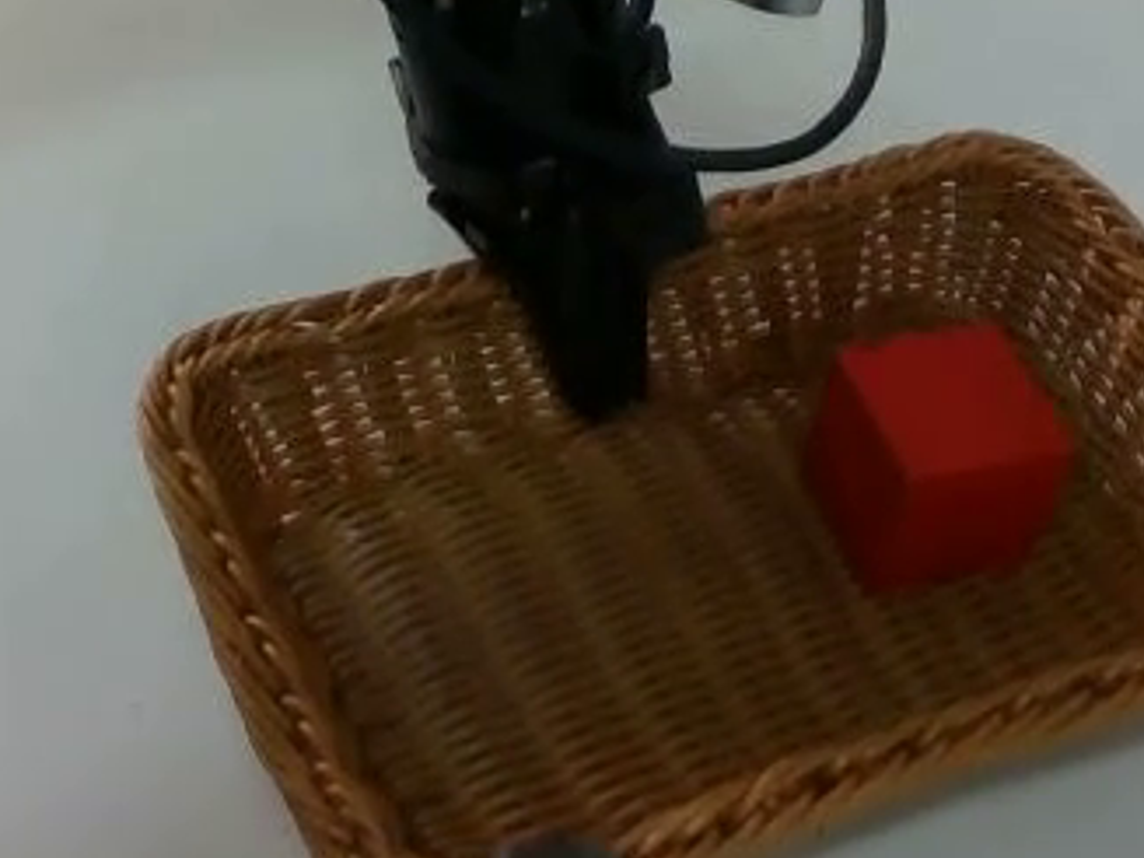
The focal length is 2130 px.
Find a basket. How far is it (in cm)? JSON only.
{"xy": [498, 625], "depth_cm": 58.3}
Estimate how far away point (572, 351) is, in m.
0.558
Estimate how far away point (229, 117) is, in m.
0.721
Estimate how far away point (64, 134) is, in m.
0.708
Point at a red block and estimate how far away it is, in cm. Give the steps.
Position in the image: (939, 453)
Edge pixels: (811, 477), (1069, 432)
Apparent size = √((1069 - 811)² + (477 - 432)²) = 262 px
Actual size ≈ 7.6 cm
Depth = focal length × actual size / apparent size = 2130 × 7.6 / 262 = 61.8 cm
